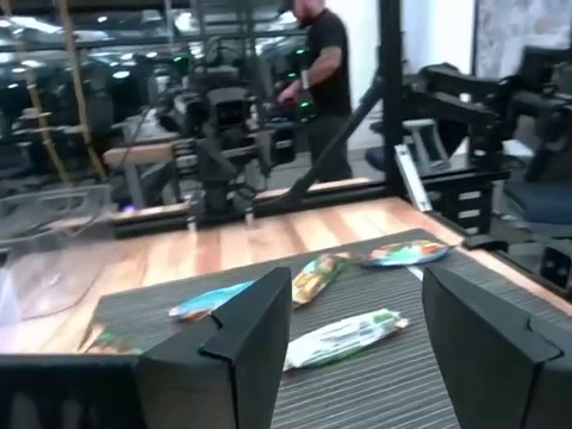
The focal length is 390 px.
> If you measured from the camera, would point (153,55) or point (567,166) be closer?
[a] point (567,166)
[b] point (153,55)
[a]
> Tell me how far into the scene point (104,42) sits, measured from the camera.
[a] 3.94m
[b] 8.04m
[a]
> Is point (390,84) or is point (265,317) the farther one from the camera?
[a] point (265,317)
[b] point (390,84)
[b]
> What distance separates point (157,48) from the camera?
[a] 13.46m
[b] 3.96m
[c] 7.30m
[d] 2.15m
[b]
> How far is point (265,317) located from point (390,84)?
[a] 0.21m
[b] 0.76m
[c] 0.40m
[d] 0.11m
[b]
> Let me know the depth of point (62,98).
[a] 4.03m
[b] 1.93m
[a]
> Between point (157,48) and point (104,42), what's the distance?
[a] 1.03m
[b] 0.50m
[b]
